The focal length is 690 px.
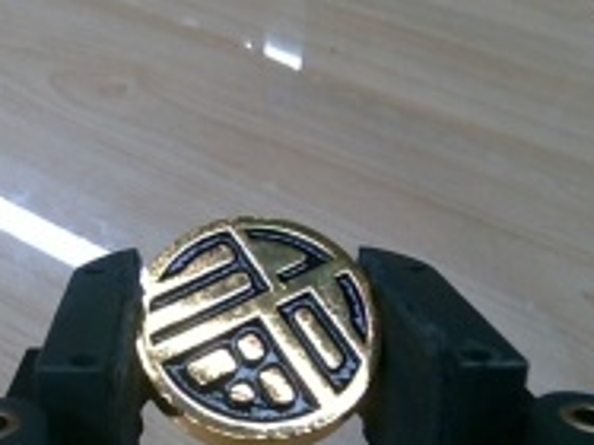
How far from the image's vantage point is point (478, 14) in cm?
26.6

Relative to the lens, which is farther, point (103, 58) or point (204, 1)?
point (204, 1)

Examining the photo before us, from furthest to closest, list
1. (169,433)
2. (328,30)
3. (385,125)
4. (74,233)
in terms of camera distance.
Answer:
(328,30) > (385,125) > (74,233) > (169,433)

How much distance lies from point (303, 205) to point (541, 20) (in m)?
0.12

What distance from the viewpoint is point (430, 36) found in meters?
0.26

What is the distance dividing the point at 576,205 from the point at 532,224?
0.053 ft

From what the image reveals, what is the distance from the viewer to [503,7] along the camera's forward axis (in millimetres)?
269

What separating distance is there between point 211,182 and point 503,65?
0.11m

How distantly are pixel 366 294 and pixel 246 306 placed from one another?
0.053ft

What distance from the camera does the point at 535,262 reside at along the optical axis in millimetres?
206

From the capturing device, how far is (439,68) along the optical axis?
9.76 inches

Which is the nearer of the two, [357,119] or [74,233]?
[74,233]

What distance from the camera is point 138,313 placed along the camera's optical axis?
89 mm

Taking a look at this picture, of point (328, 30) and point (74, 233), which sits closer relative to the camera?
point (74, 233)

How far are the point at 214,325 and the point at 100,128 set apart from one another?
14.8 centimetres

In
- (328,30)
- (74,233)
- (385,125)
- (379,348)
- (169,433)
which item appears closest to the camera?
(379,348)

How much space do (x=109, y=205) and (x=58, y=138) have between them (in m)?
0.03

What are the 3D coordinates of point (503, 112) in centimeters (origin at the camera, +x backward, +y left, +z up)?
(-23.8, -6.5, 3.5)

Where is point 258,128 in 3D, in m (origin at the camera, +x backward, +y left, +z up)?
(-0.226, 0.013, 0.030)

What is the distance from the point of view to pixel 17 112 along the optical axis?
0.22 metres

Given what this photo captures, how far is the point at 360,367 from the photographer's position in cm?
8.9

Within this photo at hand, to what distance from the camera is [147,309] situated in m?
0.09

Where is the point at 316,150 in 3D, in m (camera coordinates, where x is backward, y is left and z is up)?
(-0.223, -0.005, 0.022)
